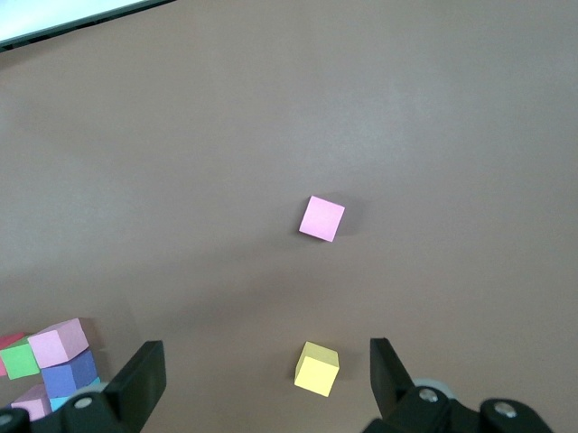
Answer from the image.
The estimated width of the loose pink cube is 6 centimetres.
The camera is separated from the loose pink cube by 58 centimetres.
